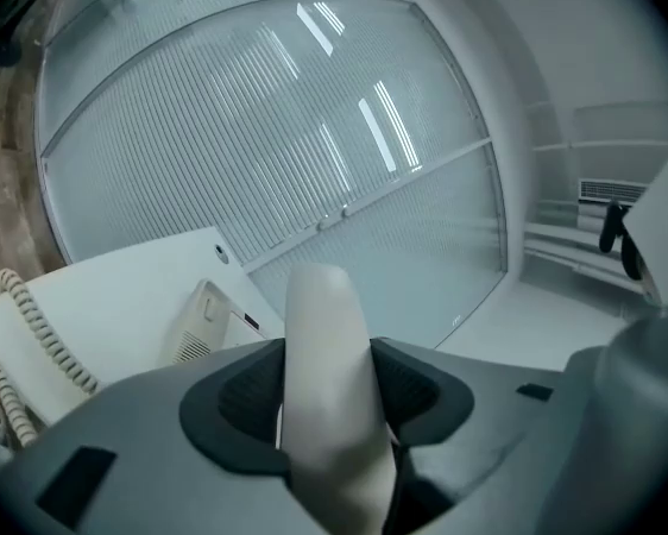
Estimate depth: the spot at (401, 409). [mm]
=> 69 mm.
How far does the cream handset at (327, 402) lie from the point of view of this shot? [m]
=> Looks like 0.074 m.
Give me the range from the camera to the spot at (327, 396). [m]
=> 0.076 m from the camera.
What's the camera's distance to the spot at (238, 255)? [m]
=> About 0.592 m from the camera.
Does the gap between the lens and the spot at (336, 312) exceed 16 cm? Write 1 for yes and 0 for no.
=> 0
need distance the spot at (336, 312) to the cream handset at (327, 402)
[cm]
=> 4.9 cm or so.
